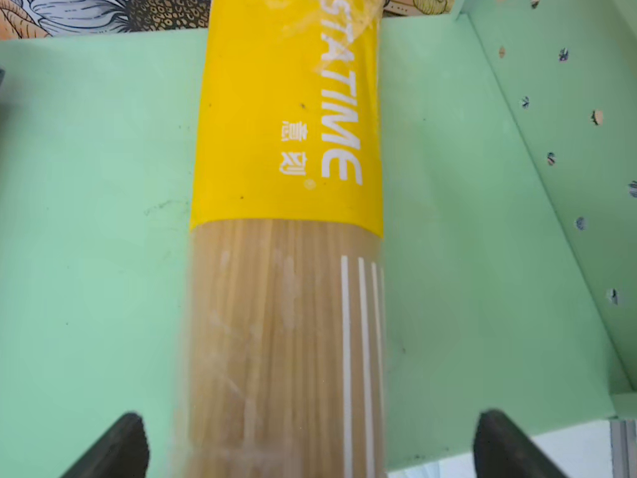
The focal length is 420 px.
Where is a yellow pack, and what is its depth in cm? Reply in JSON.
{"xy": [287, 161], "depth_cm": 14.6}
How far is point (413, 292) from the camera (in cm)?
16.9
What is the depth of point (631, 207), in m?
0.155
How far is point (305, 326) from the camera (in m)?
0.121
